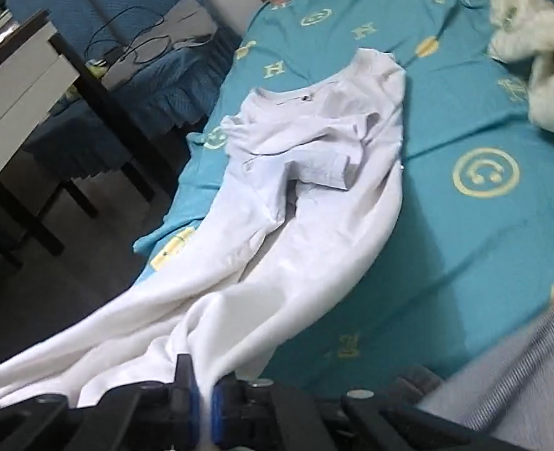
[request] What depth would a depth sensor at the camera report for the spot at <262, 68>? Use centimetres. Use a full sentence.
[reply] The distance between the lens and the spot at <262, 68> is 89.3 cm.
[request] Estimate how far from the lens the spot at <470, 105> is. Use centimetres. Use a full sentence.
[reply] The estimated depth of the spot at <470, 105> from the camera is 53.1 cm.
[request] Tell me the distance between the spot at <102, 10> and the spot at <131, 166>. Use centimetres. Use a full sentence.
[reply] As the crow flies, the spot at <102, 10> to the spot at <131, 166> is 60.9 cm.
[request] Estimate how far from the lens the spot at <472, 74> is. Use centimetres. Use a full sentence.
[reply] The image puts the spot at <472, 74> at a depth of 57.2 cm.
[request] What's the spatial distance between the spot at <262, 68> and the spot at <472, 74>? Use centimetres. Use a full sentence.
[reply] Measured point to point, the spot at <262, 68> and the spot at <472, 74> are 45.0 cm apart.
